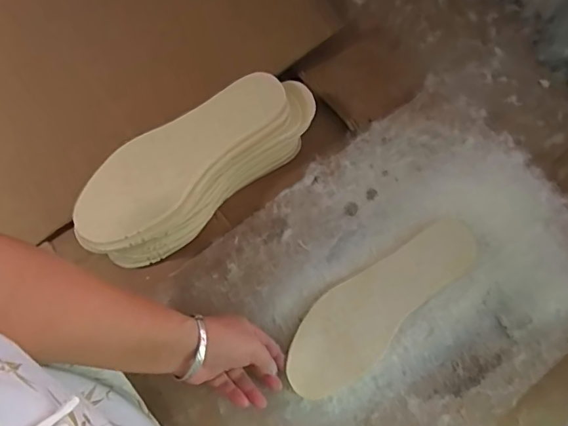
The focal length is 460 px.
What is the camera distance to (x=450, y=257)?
0.545m

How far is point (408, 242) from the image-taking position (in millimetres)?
552

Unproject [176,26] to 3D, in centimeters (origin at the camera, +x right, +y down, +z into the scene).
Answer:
(-17.9, -31.1, 77.2)

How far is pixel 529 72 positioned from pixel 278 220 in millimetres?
443

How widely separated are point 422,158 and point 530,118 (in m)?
0.190

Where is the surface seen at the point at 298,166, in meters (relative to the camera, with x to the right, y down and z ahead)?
(0.018, -0.060, 0.602)

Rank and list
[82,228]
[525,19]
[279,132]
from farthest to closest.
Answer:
[525,19] → [279,132] → [82,228]

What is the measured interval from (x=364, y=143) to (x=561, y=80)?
33.0 cm

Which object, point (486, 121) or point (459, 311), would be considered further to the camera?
point (486, 121)

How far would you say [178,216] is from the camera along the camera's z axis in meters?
0.501

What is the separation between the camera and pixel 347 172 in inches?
22.79

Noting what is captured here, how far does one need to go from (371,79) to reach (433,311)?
31.7cm

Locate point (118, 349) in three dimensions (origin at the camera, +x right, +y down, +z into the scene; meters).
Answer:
(-0.138, 0.114, 0.386)

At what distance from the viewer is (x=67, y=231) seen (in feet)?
1.859

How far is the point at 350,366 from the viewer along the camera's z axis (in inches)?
20.29

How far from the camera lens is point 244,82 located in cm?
53.4

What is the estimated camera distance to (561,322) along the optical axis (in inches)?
21.14

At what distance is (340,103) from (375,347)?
313 millimetres

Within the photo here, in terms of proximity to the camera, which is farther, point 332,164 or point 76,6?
point 76,6

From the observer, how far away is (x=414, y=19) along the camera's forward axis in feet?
2.199

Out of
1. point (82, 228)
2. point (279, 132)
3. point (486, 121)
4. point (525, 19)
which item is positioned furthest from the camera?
point (525, 19)

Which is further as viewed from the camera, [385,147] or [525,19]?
[525,19]

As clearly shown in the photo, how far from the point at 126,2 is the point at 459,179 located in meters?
0.567
